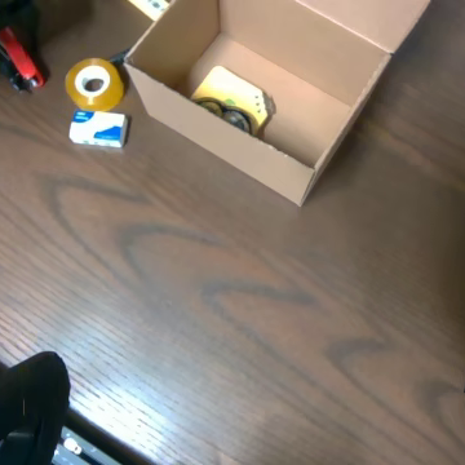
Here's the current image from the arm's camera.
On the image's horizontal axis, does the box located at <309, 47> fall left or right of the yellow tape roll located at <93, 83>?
Right
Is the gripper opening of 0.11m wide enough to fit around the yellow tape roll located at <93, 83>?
Yes
